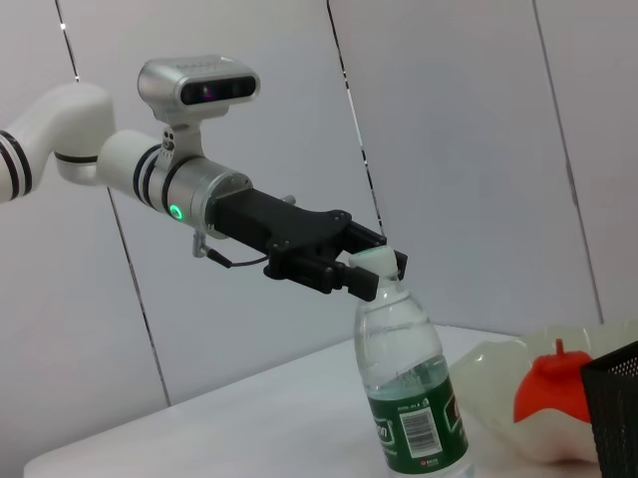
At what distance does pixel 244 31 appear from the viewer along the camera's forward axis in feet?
2.983

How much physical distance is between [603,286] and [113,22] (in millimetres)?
708

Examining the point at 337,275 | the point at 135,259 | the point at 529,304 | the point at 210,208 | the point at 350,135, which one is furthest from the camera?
the point at 350,135

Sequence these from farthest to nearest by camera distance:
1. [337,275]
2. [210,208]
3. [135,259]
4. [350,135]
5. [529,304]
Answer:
1. [350,135]
2. [135,259]
3. [529,304]
4. [210,208]
5. [337,275]

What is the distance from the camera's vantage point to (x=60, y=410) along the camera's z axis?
0.816m

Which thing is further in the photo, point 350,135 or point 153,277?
point 350,135

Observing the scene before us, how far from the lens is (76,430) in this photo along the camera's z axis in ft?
2.701

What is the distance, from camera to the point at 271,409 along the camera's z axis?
28.89 inches

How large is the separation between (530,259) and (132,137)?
474mm

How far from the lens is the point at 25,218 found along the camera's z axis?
0.801 meters

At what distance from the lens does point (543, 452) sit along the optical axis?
44.1 centimetres

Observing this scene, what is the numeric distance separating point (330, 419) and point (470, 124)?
0.395 metres

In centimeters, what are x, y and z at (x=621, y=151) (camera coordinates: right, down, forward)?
(28.2, -8.5, 58.2)

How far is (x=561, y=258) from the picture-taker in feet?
2.245

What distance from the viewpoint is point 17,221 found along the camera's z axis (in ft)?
2.613

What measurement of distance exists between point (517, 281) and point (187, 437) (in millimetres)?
442

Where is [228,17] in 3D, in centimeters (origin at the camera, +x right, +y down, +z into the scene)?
(-14.4, -33.1, 90.1)

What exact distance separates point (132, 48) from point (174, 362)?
0.450 metres

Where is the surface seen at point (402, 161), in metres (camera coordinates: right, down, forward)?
(0.114, -0.118, 0.902)

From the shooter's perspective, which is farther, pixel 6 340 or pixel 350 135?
pixel 350 135

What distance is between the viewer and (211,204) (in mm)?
463

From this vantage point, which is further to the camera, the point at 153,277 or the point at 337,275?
the point at 153,277

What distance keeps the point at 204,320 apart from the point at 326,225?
504mm
